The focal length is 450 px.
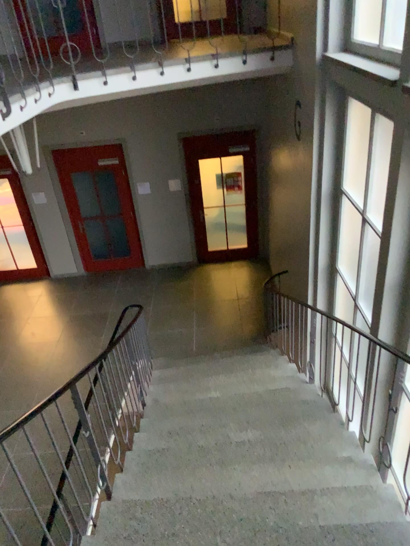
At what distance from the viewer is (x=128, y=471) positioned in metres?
2.95

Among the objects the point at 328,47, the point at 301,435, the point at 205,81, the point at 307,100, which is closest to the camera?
the point at 301,435

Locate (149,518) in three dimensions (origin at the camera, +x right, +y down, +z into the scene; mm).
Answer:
(-287, 1324, 2381)

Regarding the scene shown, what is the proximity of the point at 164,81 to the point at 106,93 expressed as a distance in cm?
60

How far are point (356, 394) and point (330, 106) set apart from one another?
245cm

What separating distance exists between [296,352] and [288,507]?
2.51m

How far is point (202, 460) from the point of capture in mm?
2990

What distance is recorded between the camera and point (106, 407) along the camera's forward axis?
2969 mm

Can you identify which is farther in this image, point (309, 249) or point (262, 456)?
point (309, 249)

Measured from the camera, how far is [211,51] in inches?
179

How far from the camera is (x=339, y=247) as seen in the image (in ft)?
14.4

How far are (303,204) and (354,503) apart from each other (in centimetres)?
308

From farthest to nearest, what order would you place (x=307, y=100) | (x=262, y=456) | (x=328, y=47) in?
(x=307, y=100) → (x=328, y=47) → (x=262, y=456)

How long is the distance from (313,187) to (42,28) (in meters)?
2.82

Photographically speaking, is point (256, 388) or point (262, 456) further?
point (256, 388)

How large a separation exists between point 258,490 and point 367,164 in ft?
8.03

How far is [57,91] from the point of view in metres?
4.10

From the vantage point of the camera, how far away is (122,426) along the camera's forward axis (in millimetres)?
3035

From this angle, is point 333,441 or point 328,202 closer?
point 333,441

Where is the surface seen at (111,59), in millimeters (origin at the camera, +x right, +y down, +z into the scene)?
(-902, -2013, 4383)

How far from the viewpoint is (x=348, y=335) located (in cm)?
334

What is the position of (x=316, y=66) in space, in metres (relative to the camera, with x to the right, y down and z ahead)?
(0.96, -1.72, 3.88)

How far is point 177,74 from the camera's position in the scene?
15.0ft
